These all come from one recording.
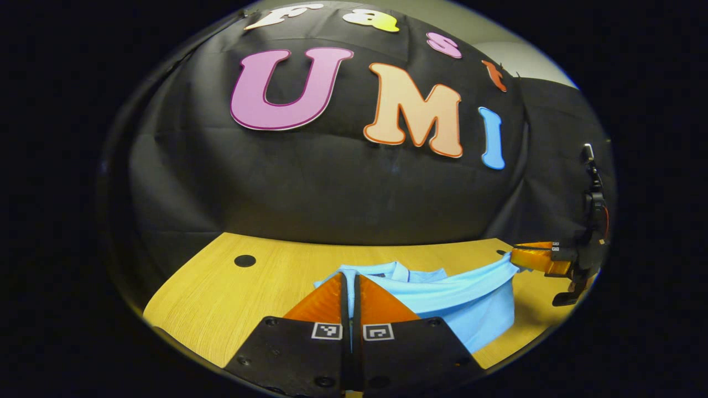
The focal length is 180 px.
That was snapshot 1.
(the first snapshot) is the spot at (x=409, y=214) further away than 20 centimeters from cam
Yes

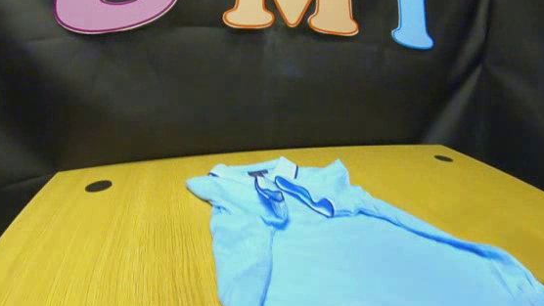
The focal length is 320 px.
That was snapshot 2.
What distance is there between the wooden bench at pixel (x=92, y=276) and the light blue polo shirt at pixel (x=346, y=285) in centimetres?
~25.9 centimeters

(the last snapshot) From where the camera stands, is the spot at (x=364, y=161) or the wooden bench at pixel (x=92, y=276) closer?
The wooden bench at pixel (x=92, y=276)

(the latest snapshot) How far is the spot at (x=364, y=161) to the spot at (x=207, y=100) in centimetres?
~36.9 centimeters

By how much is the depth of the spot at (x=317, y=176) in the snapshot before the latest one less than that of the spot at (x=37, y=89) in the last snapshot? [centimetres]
11.1 centimeters

